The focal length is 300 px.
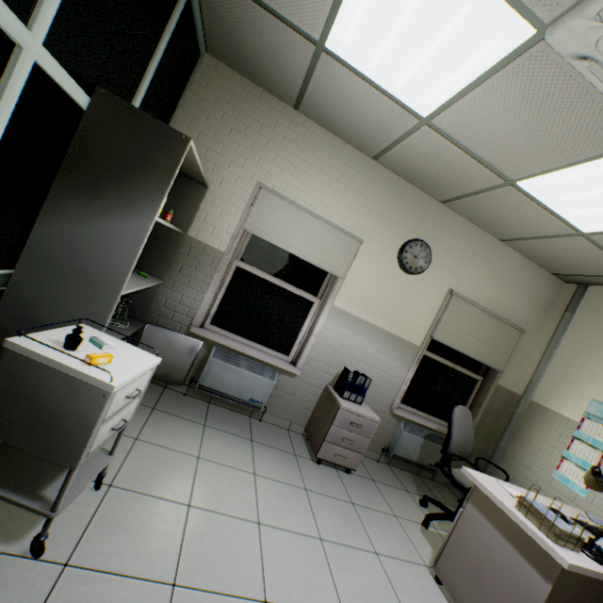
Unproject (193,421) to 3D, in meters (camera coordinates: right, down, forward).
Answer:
(-1.04, 1.16, 2.92)

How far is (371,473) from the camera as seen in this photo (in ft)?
11.7

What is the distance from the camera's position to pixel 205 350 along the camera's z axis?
3350 millimetres

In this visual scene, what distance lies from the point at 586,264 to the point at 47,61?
4966 millimetres

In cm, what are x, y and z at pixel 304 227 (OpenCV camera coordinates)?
(4, -82, 334)

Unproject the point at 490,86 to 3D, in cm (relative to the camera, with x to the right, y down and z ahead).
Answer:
(121, -138, 193)

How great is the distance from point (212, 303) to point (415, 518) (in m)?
3.08

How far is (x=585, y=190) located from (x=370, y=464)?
354 cm

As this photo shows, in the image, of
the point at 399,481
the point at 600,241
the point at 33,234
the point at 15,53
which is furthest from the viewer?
the point at 399,481

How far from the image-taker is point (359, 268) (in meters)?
3.60

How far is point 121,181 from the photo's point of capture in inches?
69.2

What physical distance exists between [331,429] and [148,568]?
197 cm

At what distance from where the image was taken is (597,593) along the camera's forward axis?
72.1 inches

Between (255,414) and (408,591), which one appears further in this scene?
(255,414)

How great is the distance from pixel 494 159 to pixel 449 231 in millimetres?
1298

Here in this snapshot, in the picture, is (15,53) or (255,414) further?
(255,414)

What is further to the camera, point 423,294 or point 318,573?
point 423,294

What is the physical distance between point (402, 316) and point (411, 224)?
1128mm

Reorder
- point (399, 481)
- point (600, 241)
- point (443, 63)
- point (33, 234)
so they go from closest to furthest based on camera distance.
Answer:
1. point (33, 234)
2. point (443, 63)
3. point (600, 241)
4. point (399, 481)

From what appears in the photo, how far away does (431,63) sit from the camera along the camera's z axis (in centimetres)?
197

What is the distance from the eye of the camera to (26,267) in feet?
5.63

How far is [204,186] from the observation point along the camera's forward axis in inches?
115

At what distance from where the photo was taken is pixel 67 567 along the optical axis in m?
1.36
